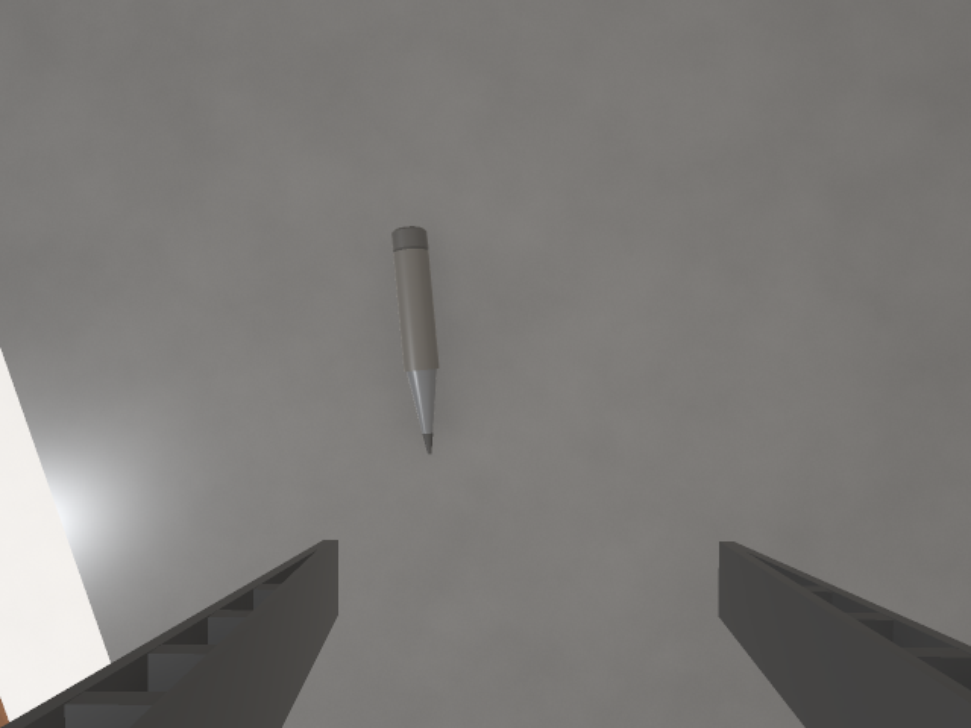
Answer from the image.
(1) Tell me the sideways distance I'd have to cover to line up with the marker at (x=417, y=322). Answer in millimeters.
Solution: left by 35 mm
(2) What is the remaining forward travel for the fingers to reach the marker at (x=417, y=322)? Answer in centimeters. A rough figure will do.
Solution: 8 cm
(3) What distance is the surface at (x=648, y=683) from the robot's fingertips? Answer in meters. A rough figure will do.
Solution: 0.13 m
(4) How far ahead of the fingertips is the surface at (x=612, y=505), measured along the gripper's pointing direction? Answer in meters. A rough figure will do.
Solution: 0.09 m
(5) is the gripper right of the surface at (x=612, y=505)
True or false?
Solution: false
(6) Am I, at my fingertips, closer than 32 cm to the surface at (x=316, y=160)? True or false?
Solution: true
